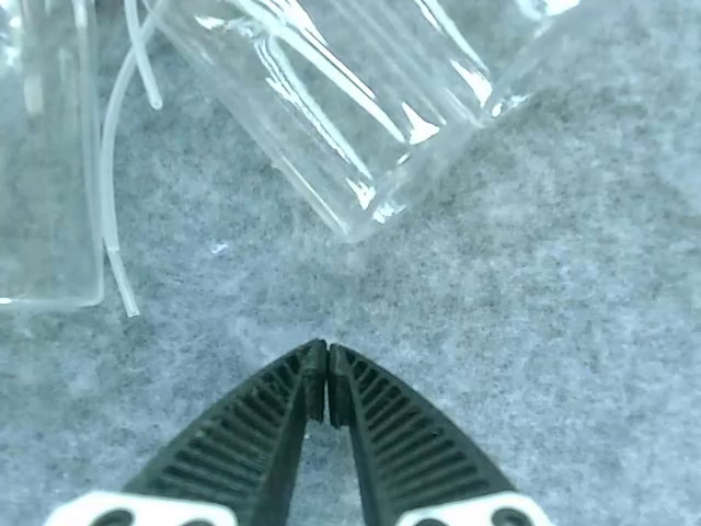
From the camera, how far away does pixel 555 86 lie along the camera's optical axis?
0.14 m

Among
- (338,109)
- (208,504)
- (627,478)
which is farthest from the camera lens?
(338,109)

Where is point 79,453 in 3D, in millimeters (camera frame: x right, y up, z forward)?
(-79, -53, 137)

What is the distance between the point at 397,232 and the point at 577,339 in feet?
0.18

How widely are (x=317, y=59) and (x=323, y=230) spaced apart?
5.2 cm

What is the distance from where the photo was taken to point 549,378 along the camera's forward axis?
0.426ft

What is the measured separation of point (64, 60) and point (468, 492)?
0.548ft

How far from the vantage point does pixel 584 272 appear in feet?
0.44

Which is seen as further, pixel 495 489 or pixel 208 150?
pixel 208 150

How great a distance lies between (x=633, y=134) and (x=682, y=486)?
3.65 inches

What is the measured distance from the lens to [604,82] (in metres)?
0.14

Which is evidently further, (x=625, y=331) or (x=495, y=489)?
(x=625, y=331)

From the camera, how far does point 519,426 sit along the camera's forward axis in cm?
12.9

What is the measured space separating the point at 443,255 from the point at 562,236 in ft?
0.11

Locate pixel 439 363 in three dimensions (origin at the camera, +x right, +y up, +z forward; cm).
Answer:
(2.1, -2.7, 13.2)

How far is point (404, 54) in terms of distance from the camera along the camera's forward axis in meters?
0.15

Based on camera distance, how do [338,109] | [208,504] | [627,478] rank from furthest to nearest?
[338,109], [627,478], [208,504]

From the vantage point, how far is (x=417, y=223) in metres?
0.14

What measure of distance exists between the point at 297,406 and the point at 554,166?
0.09 m

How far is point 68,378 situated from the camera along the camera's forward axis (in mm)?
140

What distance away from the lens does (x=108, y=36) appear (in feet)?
0.51

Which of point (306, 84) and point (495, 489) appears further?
point (306, 84)

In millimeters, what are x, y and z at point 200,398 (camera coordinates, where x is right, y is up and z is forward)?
(-45, -37, 137)
